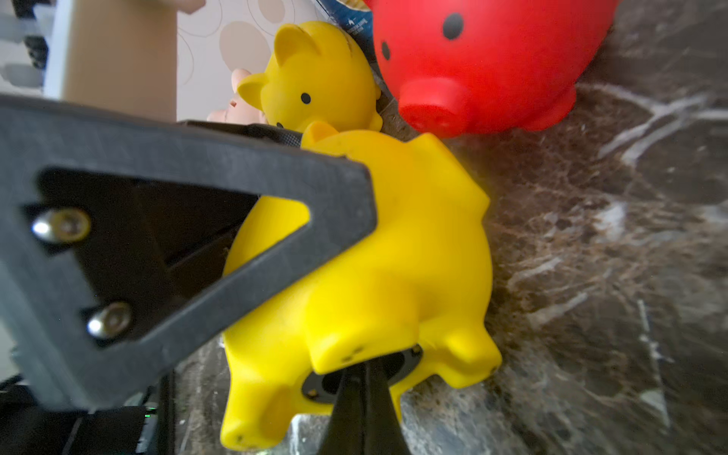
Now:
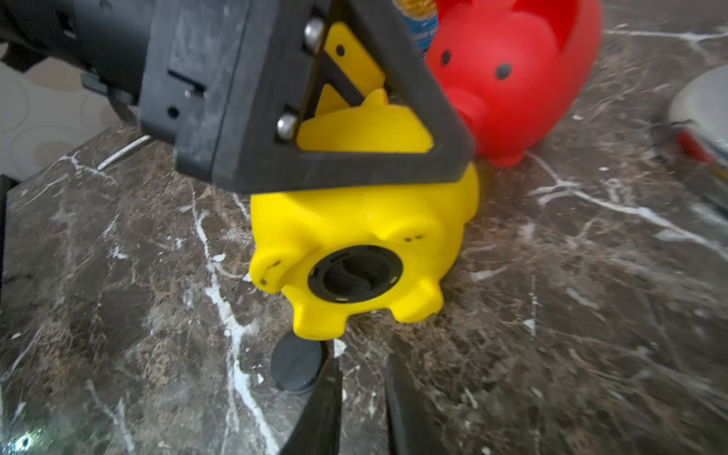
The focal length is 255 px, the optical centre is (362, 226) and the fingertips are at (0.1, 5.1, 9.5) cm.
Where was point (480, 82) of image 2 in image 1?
[433, 56]
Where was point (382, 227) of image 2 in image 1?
[314, 351]
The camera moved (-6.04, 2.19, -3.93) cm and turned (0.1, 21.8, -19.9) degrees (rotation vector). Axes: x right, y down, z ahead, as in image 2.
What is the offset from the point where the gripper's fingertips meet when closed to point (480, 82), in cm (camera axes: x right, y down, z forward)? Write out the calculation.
Match in image 1: (433, 56)
Lens distortion: small
Corrected for the turn = (433, 56) rotated by (-0.1, -21.8, 19.9) degrees = (386, 84)
Parallax in x = 386 - 480 = -94 px
Pixels from centre = 386 - 362 = 24 px
Depth = (focal length * move right - pixels from centre * move ahead) / parallax = (255 * (-6.04) - 24 * (-3.93)) / (-94) = (-1540.2 - (-94.32)) / (-94) = -1445.88 / (-94) = 15.4 cm
Right of the camera ≈ 7.1 cm
Down from the camera ≈ -8.1 cm
Offset = (right, down, depth) - fingertips = (7.1, -8.1, 15.4) - (0.1, 5.1, 9.5) = (7.0, -13.2, 5.9) cm
Is that point where the fingertips would close? no
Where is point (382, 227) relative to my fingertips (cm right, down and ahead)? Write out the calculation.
Match in image 1: (314, 351)
Lens distortion: small
Corrected for the turn = (314, 351) rotated by (-0.1, -21.8, 19.9) degrees = (149, 329)
Parallax in x = 149 - 382 = -233 px
Pixels from centre = 149 - 362 = -213 px
Depth = (focal length * move right - pixels from centre * move ahead) / parallax = (255 * (-6.04) - (-213) * (-3.93)) / (-233) = (-1540.2 - 837.09) / (-233) = -2377.29 / (-233) = 10.2 cm
Right of the camera = (x - centre x) * depth / focal length = (382 - 362) * 10.2 / 255 = 0.8 cm
Down from the camera = (y - centre y) * depth / focal length = (227 - 226) * 10.2 / 255 = 0.0 cm
Offset = (right, down, depth) - fingertips = (0.8, 0.0, 10.2) - (0.1, 5.1, 9.5) = (0.7, -5.1, 0.7) cm
Is that point where the fingertips would close? no
